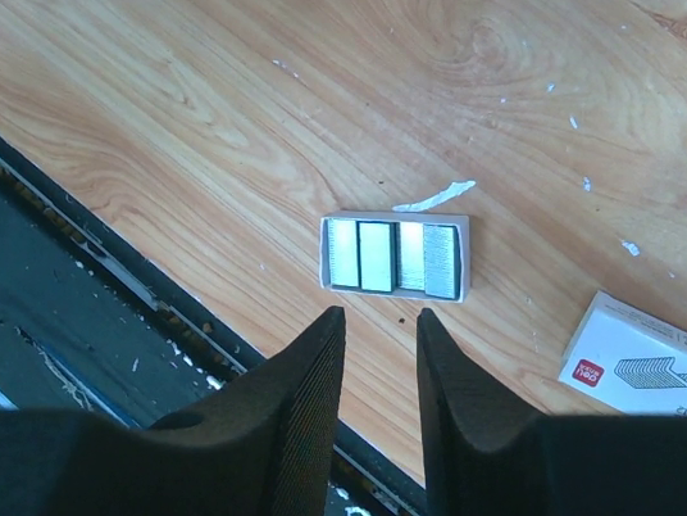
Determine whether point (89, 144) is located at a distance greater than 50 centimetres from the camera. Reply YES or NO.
NO.

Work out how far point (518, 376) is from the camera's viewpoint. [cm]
20.8 centimetres.

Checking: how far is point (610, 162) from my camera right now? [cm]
17.3 centimetres.

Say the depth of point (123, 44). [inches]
9.9 inches.

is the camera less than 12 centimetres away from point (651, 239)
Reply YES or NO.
NO.

